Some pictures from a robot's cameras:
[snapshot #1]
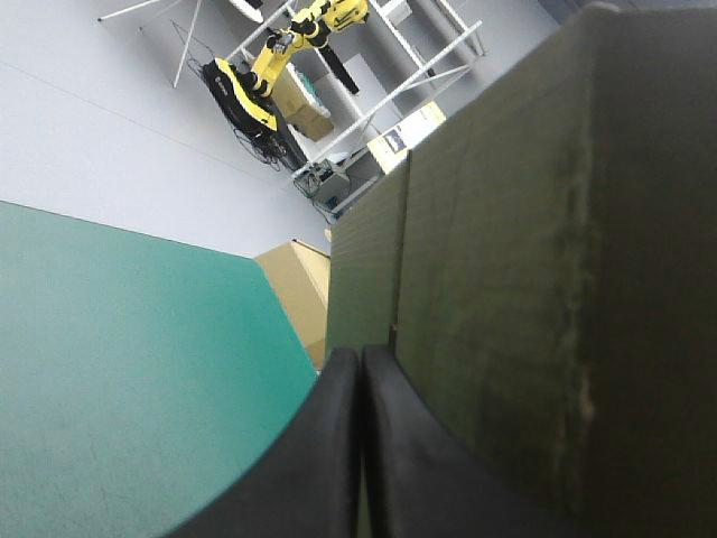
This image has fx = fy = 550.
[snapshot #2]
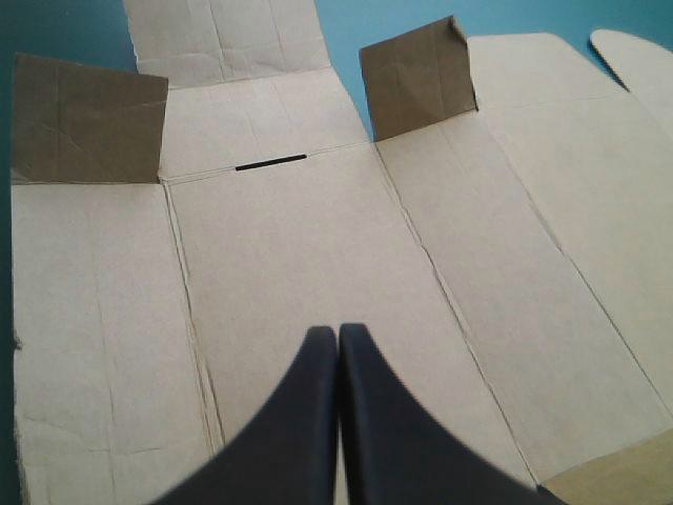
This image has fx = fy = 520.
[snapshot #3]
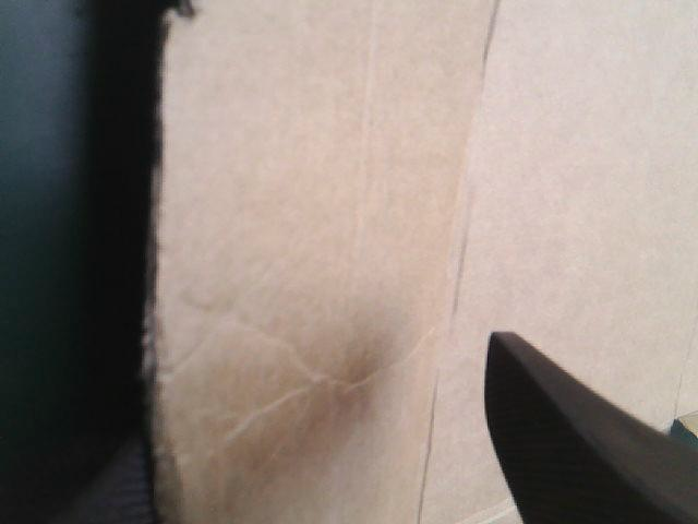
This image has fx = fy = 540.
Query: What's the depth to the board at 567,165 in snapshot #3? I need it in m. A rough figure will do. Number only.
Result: 0.18
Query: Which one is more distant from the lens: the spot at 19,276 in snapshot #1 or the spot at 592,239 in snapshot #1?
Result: spot at 19,276 in snapshot #1
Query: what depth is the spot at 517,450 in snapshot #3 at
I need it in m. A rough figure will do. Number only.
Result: 0.10
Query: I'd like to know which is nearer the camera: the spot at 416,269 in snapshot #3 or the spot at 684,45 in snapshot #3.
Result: spot at 416,269 in snapshot #3
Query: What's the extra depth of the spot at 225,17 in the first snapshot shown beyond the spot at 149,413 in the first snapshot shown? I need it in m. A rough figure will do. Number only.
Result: 3.69
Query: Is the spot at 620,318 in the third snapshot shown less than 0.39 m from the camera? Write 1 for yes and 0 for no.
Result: 1
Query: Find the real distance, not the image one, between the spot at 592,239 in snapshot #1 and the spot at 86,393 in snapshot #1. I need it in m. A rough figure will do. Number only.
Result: 0.57
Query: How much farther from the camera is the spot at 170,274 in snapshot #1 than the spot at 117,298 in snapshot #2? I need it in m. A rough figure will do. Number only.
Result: 0.43
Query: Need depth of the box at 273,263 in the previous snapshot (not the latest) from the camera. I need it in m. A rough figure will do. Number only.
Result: 0.38
